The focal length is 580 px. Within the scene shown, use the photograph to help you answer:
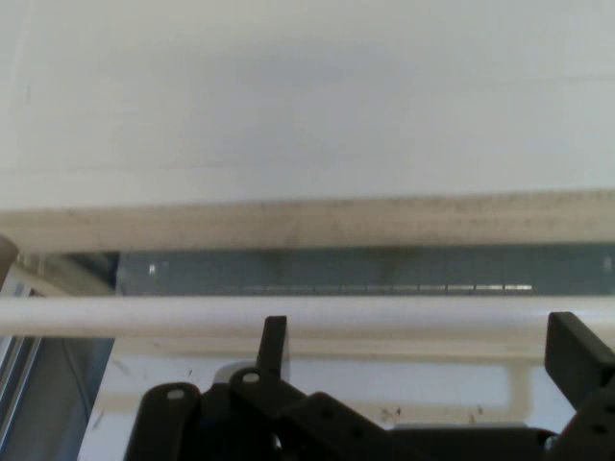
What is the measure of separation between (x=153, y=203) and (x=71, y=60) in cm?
11.2

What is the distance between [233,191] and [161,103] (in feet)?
0.230

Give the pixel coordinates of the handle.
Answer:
(307,312)

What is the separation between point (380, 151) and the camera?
268 millimetres

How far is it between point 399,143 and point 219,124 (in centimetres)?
9.1

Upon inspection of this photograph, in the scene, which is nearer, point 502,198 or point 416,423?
point 502,198

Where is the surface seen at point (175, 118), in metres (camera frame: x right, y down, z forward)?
(-0.068, -0.057, 0.299)

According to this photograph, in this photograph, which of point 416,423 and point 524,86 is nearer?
point 524,86

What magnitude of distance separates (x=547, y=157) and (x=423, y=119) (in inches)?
2.22

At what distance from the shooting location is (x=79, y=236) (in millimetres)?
308

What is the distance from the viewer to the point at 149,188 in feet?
0.926

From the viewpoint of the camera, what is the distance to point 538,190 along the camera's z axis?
24.6 cm

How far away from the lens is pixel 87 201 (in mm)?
286

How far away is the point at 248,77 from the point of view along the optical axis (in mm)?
300

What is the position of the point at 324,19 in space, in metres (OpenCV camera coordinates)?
(0.008, -0.110, 0.307)

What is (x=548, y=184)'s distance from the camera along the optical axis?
0.807 feet

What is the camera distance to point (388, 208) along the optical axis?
0.264 meters

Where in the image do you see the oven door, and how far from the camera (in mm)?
(365, 272), 540 mm

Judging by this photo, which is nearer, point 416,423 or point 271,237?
point 271,237
